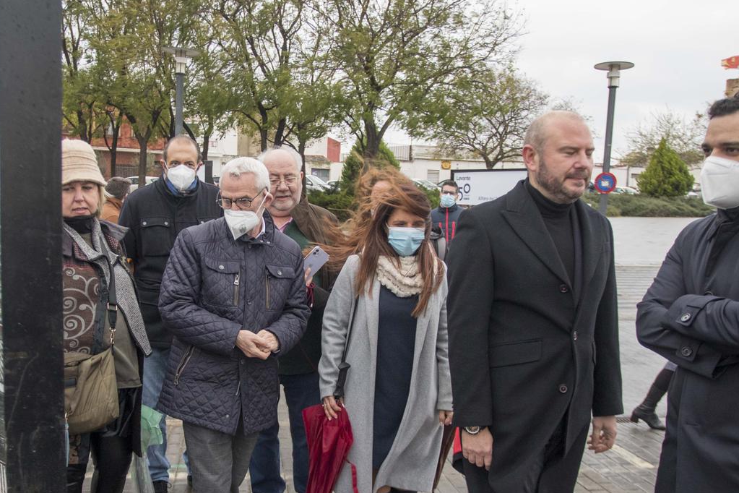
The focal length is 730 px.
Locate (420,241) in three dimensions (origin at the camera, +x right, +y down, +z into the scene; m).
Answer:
(0.22, -0.02, 3.53)

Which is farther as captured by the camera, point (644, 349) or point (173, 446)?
point (644, 349)

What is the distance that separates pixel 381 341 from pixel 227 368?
2.50 ft

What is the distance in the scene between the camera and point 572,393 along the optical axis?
9.45 ft

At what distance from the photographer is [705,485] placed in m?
2.40

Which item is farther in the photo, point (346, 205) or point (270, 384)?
point (346, 205)

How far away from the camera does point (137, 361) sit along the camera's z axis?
339 cm

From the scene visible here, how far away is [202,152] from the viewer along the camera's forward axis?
27.2 metres

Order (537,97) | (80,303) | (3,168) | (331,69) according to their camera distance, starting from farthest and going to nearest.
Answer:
(537,97)
(331,69)
(80,303)
(3,168)

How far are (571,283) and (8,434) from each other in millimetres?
2245

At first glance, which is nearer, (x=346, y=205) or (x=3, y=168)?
(x=3, y=168)

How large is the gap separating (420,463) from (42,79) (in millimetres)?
2767

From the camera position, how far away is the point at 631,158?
52.6 meters

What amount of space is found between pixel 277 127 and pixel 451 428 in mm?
20555

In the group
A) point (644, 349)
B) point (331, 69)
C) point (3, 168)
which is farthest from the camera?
point (331, 69)

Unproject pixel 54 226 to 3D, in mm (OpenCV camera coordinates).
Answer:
(-516, -33, 1143)

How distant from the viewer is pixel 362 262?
3541mm

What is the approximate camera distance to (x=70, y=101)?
19693 mm

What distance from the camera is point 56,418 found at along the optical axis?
1172 millimetres

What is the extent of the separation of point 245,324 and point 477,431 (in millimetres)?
1093

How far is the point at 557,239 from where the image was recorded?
2946 millimetres

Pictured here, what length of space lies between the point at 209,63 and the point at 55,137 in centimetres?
2193

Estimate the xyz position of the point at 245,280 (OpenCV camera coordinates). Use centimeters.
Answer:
(-56, 15, 323)
